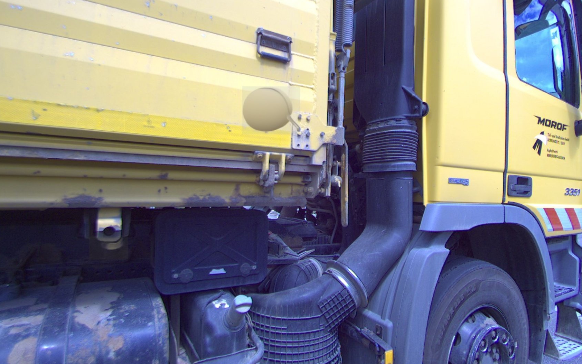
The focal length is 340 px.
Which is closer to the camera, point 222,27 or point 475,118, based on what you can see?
point 222,27

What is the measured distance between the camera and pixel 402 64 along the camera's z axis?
161 cm

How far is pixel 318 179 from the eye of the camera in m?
2.64

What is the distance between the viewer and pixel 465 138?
5.52 feet

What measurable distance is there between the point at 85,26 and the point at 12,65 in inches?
9.7

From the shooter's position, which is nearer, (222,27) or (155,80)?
(222,27)

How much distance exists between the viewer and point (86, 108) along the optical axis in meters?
1.17

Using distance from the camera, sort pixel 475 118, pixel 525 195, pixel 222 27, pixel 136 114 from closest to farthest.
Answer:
pixel 222 27, pixel 136 114, pixel 475 118, pixel 525 195

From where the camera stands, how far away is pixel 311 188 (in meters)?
2.75

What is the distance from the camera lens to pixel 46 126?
1.08 m

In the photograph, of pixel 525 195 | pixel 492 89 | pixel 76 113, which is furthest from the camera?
pixel 525 195

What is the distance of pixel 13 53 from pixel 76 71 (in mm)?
158

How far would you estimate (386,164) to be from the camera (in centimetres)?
170

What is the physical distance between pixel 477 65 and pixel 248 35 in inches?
42.6

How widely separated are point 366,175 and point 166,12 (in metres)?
1.09

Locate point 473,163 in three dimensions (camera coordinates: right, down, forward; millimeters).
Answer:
(854, -84, 1550)

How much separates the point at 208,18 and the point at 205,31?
4cm

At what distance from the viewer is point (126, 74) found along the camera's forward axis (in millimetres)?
1233

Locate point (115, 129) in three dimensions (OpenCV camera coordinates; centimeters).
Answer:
(-61, -18, 122)

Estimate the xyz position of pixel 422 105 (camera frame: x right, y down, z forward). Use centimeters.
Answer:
(66, -36, 166)

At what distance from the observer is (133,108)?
1.26m

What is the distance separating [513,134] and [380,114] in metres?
0.82

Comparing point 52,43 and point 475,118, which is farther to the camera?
point 475,118
